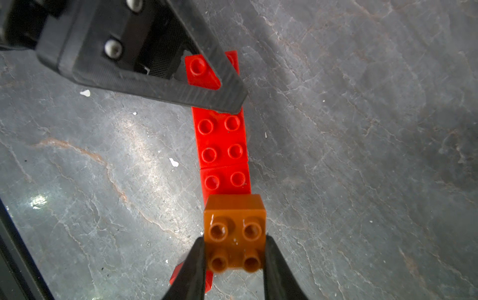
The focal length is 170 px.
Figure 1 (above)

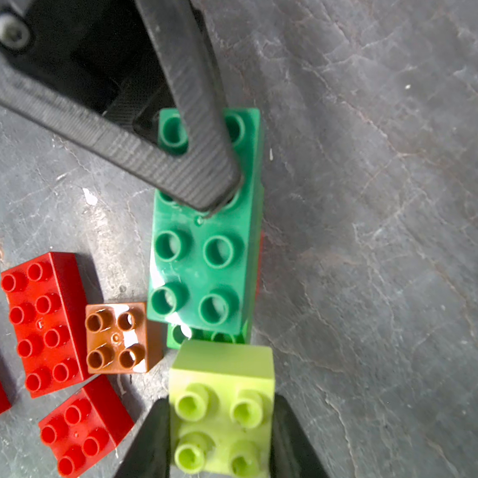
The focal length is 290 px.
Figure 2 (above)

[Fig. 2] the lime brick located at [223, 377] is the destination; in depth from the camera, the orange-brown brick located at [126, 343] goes closer
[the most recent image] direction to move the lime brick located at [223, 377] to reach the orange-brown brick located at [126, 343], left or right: left
